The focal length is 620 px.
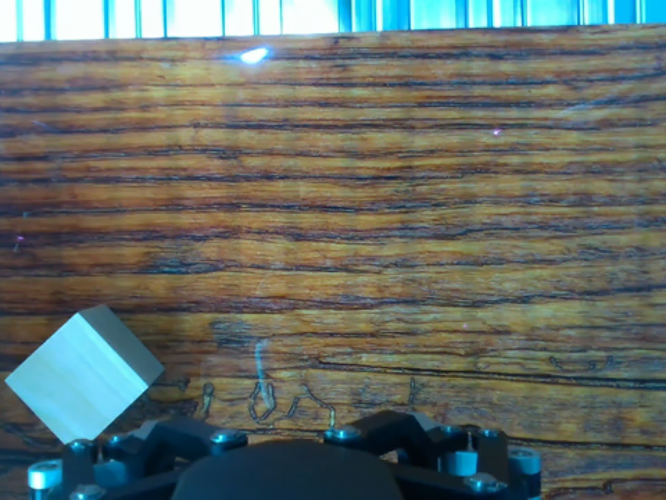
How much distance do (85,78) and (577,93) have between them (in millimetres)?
329

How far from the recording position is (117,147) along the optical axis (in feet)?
1.35

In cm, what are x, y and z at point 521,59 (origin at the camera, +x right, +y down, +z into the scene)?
(12.6, -12.8, 42.8)

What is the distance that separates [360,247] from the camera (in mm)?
422

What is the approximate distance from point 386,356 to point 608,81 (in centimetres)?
23.6

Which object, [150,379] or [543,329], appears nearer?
[150,379]

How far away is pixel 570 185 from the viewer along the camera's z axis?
0.43 meters

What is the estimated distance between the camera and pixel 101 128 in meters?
0.41

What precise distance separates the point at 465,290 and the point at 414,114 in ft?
0.40

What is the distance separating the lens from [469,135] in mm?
427

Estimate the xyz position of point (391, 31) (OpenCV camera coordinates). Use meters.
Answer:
(0.039, -0.147, 0.424)

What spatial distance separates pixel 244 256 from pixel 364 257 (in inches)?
3.16

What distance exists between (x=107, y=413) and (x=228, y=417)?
8.7 cm

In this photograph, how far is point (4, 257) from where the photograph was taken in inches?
15.99

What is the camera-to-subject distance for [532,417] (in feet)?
1.40

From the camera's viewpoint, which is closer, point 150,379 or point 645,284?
point 150,379

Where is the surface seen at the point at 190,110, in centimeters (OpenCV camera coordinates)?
(-9.5, -9.3, 41.5)

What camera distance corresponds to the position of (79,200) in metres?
0.41

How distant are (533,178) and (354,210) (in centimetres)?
12.1

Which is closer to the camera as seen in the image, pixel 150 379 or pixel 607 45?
pixel 150 379

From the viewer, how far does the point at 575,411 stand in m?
0.43
